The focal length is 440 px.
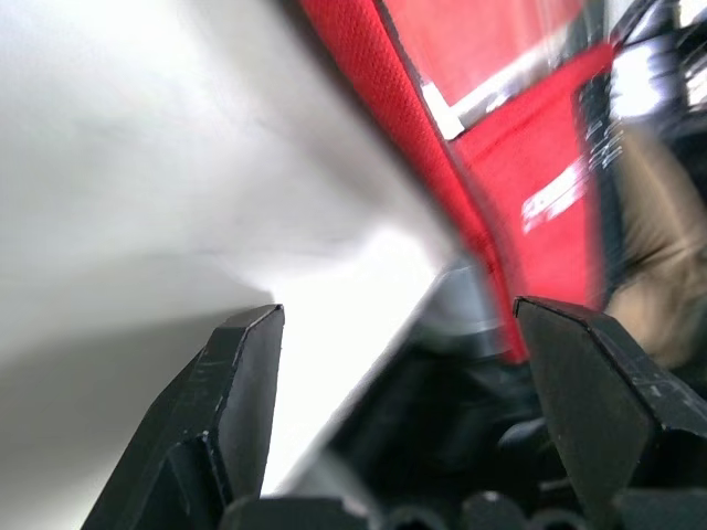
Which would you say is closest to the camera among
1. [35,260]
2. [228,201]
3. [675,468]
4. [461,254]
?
[675,468]

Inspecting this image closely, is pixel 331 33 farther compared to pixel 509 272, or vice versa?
pixel 509 272

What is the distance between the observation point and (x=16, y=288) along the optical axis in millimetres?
81

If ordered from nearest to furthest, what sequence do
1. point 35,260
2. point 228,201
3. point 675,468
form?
point 675,468
point 35,260
point 228,201

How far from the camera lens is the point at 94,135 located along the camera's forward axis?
0.283 ft

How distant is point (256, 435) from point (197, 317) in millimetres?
37

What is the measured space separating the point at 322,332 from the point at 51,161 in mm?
78

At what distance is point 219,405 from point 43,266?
0.049 m

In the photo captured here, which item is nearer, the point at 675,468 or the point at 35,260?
the point at 675,468

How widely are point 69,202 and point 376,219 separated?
0.083 m

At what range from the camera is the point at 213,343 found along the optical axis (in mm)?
78

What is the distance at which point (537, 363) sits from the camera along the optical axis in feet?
0.320

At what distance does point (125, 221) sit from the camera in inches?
3.59

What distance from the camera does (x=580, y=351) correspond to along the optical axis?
0.258ft

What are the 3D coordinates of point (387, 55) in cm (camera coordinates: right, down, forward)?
(0.8, -5.2, 10.6)

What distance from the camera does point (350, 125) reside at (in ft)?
0.411

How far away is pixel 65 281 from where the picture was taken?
0.086 m

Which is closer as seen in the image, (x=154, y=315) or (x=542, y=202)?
(x=154, y=315)

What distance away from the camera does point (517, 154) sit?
6.18 inches

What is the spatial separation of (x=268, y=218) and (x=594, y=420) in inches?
3.31

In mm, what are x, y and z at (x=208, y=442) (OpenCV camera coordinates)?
(-21, 25, 61)

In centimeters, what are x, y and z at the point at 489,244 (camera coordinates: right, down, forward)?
(4.9, -0.8, 15.8)
